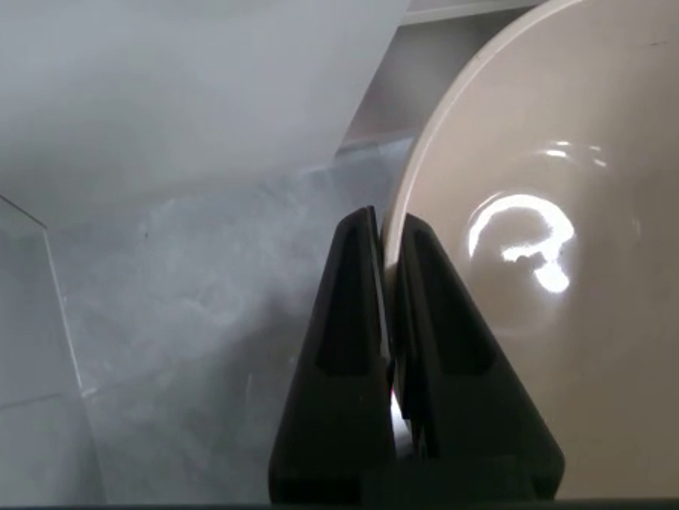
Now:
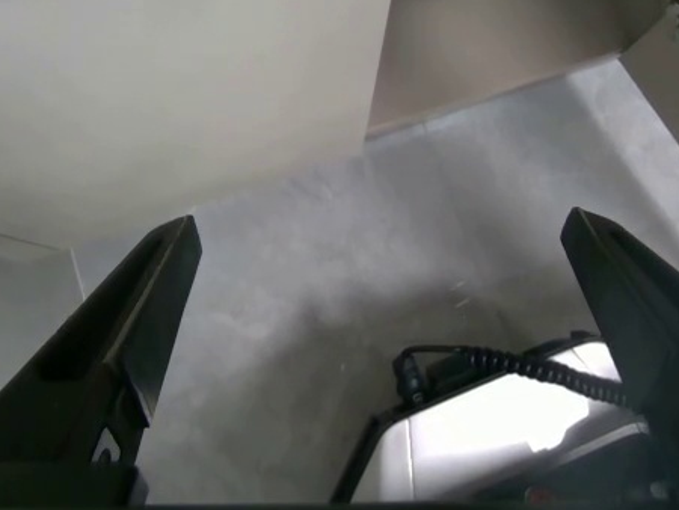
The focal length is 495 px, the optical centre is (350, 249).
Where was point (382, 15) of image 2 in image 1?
[385, 53]
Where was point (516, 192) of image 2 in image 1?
hidden
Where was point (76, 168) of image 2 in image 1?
[116, 145]
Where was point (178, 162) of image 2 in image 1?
[193, 152]
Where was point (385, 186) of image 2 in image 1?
[343, 197]
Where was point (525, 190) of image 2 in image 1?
hidden
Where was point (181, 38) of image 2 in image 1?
[250, 49]
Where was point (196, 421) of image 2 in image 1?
[162, 401]
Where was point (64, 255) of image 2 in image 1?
[40, 237]
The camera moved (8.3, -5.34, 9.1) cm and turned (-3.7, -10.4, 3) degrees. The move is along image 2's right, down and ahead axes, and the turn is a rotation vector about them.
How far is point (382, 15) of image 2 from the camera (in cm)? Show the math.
Same point in image 1: (385, 53)
Lens distortion: small
Without the rotation = (385, 53) rotated by (3.7, 10.4, -3) degrees = (468, 5)
Parallax in x = 468 − 382 = 86 px
Pixels from centre = 468 − 350 = 118 px
Depth = (focal length × move right − pixels from centre × move ahead) / parallax = (495 × 8.3 − 118 × 9.1) / 86 = (4108.5 − 1073.8) / 86 = 3034.7 / 86 = 35.3 cm
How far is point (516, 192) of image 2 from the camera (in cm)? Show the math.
Same point in image 1: hidden, so can't triangulate
Depth by eye ≈ 74.1 cm
